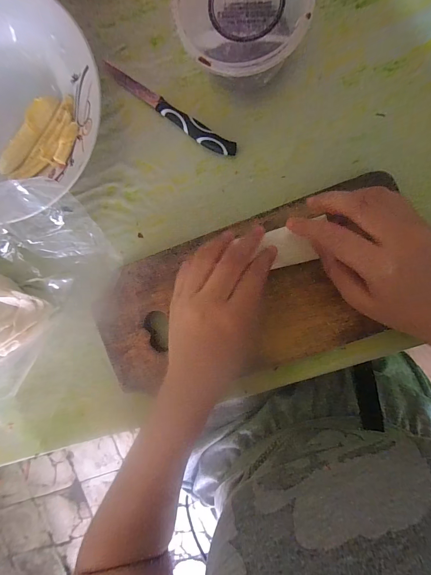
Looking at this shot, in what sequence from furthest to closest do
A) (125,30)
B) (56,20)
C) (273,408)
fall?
(273,408), (125,30), (56,20)

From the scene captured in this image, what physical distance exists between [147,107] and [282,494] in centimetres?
36.7

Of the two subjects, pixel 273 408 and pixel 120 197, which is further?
pixel 273 408

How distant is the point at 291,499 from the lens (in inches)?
9.07

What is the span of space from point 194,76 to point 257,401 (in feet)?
1.28

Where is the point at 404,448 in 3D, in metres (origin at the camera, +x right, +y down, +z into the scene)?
(0.151, 0.129, 0.234)

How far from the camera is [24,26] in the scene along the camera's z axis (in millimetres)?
260

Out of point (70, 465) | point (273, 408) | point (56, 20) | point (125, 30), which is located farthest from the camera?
point (70, 465)

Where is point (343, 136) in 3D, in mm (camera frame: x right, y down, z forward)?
(119, -140, 270)

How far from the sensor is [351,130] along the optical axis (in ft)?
0.88

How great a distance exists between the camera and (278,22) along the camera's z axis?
0.22 m

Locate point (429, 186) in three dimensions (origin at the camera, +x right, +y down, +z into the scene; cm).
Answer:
(19.3, -9.1, 26.3)

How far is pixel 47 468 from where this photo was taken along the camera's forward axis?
1194 mm

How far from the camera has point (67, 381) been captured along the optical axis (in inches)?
12.20

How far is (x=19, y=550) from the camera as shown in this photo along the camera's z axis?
1.25m

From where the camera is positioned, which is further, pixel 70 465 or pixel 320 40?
pixel 70 465

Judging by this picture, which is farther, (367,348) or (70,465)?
(70,465)

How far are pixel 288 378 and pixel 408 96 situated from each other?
28.0cm

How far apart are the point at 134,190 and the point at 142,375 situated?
182 mm

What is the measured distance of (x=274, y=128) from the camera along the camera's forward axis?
275mm

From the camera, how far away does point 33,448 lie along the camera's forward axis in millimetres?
317

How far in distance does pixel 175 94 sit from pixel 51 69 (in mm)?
115

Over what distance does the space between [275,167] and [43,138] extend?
0.22 meters
